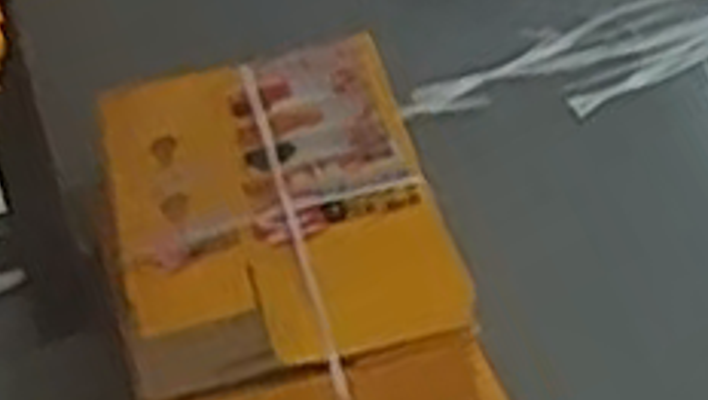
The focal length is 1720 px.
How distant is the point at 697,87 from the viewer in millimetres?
1668

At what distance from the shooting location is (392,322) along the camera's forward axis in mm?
1455

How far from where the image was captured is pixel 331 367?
52.82 inches

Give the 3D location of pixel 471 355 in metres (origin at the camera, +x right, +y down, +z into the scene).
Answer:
(0.094, 0.124, 1.372)

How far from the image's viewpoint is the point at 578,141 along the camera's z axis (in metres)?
1.64

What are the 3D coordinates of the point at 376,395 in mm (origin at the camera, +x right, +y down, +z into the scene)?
(18, 152, 1353)

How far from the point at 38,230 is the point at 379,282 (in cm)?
29.0

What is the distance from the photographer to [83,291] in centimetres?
153.4

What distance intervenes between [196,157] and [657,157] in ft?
1.42

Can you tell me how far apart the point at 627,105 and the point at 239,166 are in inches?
16.40

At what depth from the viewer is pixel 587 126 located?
65.34 inches

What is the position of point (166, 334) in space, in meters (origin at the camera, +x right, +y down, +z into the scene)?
(-0.145, 0.104, 1.364)

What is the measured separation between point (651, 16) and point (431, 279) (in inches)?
18.62

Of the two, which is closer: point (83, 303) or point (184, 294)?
point (184, 294)

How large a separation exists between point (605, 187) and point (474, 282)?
0.18 meters

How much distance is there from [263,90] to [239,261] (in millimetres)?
202

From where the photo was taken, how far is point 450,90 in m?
1.71

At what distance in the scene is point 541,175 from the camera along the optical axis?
1.60m

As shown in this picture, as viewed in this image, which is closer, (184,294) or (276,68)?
(184,294)

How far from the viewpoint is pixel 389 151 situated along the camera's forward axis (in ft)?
4.88
